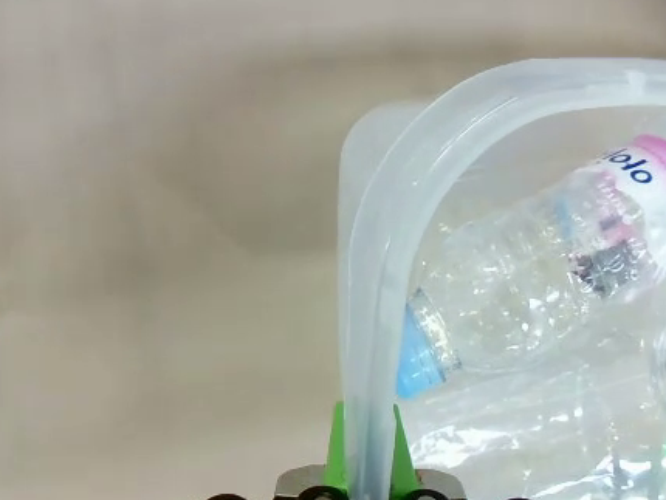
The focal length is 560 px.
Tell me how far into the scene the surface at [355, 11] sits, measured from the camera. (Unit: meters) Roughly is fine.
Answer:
0.28 meters.
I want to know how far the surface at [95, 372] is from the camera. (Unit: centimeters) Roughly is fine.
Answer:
31 centimeters.
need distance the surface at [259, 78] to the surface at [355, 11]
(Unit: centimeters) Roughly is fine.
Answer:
6 centimeters.
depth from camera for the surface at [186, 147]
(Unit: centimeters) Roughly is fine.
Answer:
28 centimeters.
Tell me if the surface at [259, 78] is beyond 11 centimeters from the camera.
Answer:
Yep.
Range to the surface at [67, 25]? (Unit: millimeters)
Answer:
249 millimeters.
